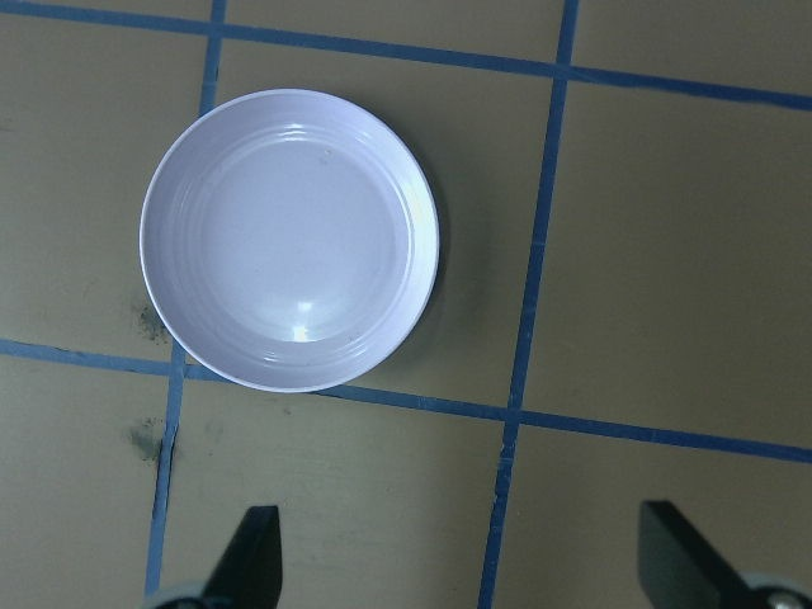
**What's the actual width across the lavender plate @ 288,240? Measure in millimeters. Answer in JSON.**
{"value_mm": 202}

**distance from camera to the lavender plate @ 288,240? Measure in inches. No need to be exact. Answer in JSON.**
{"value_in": 16}

